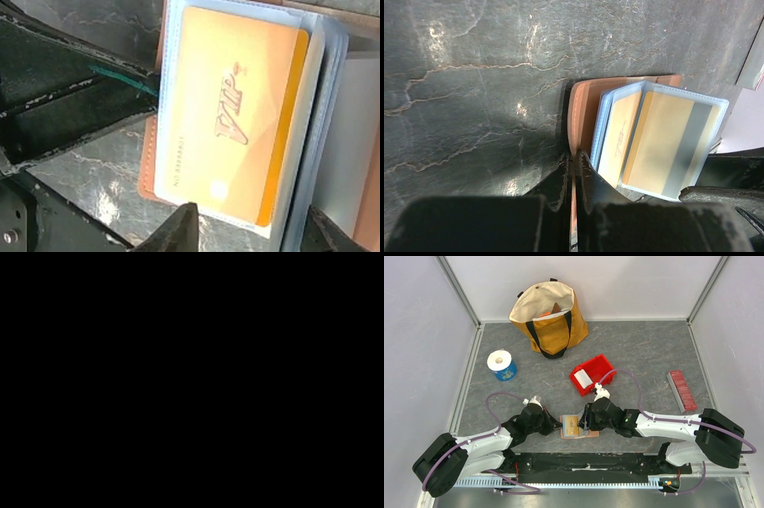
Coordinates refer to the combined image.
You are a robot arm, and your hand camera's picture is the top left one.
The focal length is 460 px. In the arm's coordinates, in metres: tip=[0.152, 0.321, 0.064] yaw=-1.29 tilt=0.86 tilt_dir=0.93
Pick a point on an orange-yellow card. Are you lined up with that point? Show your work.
Orange-yellow card: pixel (234, 113)
Where the gripper would land if lowered vertically: (320, 178)
Offset right in the image ≈ -0.032 m
Offset up in the image ≈ 0.027 m
Image right, in the arm's axes = (cos(yaw), sin(yaw)) = (cos(-1.29), sin(-1.29)) = (0.277, -0.961)
Image up, in the arm's axes = (-sin(yaw), cos(yaw)) = (0.961, 0.277)
Move = offset right × image right + offset up × image up = -0.032 × (0.277, -0.961) + 0.027 × (0.961, 0.277) = (0.017, 0.038) m
New position = tip + move = (0.152, 0.321) + (0.017, 0.038) = (0.169, 0.359) m
Distance to move = √(0.017² + 0.038²) = 0.042 m
Lined up (within 0.02 m)? 0.042 ≥ 0.02, so no
